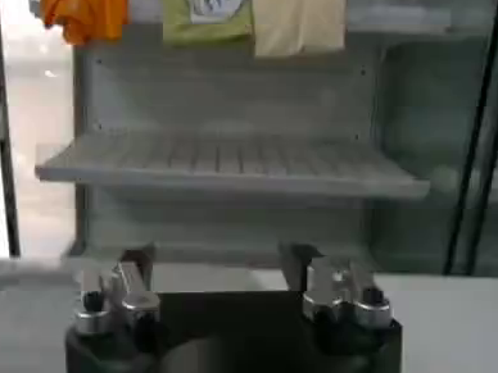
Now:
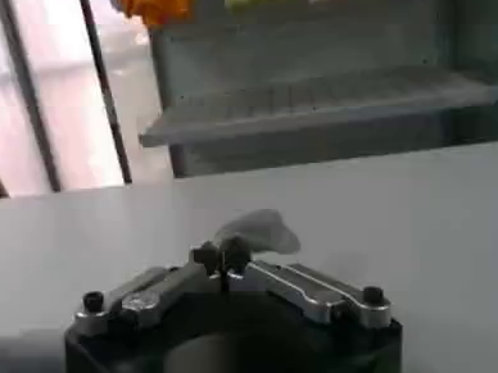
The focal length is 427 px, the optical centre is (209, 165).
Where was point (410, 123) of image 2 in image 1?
[333, 197]
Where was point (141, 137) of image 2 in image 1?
[39, 170]
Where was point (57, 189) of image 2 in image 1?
out of view
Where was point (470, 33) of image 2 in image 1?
[404, 120]
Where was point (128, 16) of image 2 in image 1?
[48, 24]
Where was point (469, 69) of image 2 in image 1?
[398, 156]
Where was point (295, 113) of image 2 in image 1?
[220, 173]
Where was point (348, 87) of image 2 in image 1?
[279, 152]
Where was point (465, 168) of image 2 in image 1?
[420, 315]
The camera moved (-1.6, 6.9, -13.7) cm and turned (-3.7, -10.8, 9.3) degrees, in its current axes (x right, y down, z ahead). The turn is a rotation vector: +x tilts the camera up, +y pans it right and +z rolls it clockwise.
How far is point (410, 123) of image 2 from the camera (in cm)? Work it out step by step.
In image 1: (333, 197)
Lens distortion: small
With the camera's turn undone = (333, 197) rotated by (3.7, 10.8, -9.3) degrees = (428, 142)
Shift in y = 142 - 123 = 19 px
Pixels from centre = 142 - 165 = -23 px
Depth = (focal length * move down - pixels from centre * move ahead) / shift = (427 * 6.9 - (-23) * (-13.7)) / 19 = (2946.3 - 315.1) / 19 = 2631.2 / 19 = 138.5 cm
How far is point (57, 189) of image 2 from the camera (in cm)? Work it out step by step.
In image 1: out of view, so can't triangulate
Estimated depth ≈ 201.0 cm
